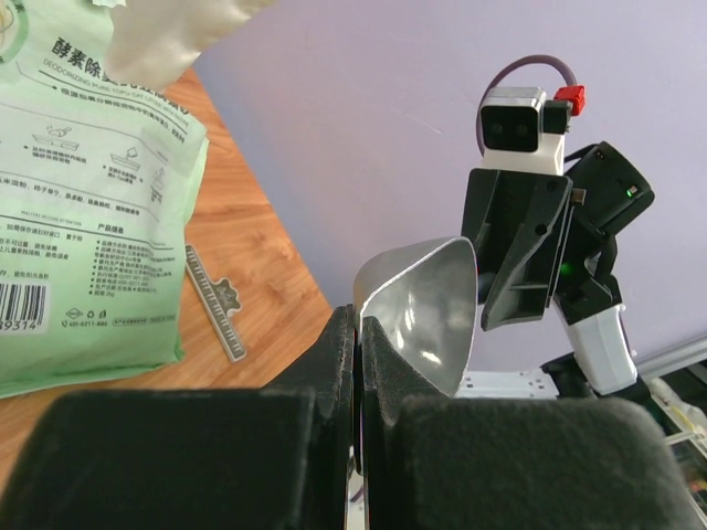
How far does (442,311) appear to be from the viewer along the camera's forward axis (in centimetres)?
22.9

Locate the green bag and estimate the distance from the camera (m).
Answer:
(78, 187), 0.275 m

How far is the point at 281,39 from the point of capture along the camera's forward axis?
0.802 metres

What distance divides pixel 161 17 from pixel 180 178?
13.2 cm

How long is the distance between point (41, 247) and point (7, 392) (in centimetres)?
9.2

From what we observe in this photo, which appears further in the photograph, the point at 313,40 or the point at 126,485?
the point at 313,40

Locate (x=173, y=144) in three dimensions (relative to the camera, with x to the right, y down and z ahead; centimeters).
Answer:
(-15.8, -10.6, 36.4)

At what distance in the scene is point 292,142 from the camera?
2.745 feet

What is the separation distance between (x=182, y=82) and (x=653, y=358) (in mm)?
938

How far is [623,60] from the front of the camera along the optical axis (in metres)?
0.678

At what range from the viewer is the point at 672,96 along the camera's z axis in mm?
669

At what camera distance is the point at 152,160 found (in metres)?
0.339

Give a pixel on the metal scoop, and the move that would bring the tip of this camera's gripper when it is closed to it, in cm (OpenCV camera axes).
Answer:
(424, 309), offset (3.4, 0.3, 7.6)

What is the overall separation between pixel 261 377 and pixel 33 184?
33.8 centimetres

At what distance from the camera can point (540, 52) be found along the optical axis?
709 mm

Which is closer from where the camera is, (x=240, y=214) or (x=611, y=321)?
(x=611, y=321)

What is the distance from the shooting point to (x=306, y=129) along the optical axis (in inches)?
32.48

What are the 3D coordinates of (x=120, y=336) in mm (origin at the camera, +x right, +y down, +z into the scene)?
(-174, 49, 311)

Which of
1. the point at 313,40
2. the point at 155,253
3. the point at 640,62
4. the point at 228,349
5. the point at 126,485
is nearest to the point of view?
the point at 126,485
